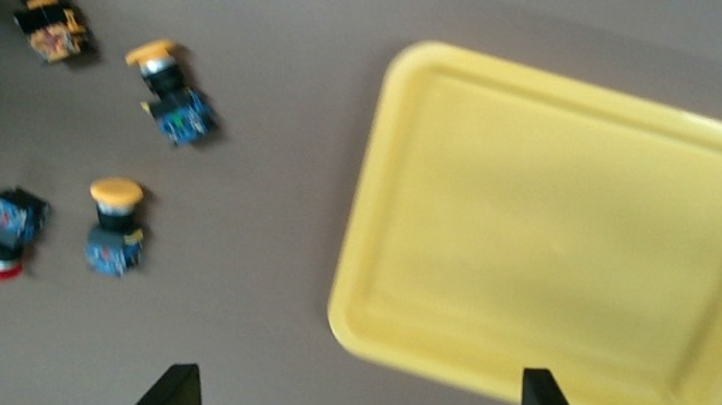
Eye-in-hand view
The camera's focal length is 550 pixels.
<question>Name the horizontal side of the yellow button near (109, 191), as seen in the picture, where the gripper is.</question>
<answer>right</answer>
<question>Should the gripper be moved down or up in the picture so that it moves toward the yellow button?</question>
<answer>up</answer>
<question>which direction does the yellow tray near (615, 240) need to be dragged to reach the yellow button, right or left?</question>
<answer>left</answer>
<question>If the gripper moves 40 cm straight forward, do its fingertips overshoot the position level with the yellow tray near (615, 240)? Answer yes or no.</question>
<answer>yes</answer>
